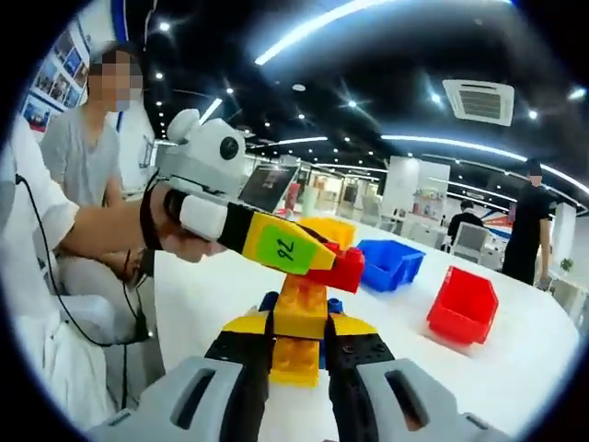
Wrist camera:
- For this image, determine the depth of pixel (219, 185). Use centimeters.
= 17
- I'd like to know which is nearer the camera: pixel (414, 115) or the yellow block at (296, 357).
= yellow block at (296, 357)
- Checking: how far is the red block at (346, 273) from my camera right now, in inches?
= 4
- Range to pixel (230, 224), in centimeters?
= 10
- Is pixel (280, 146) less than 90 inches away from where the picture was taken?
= no
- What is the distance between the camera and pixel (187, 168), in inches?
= 5
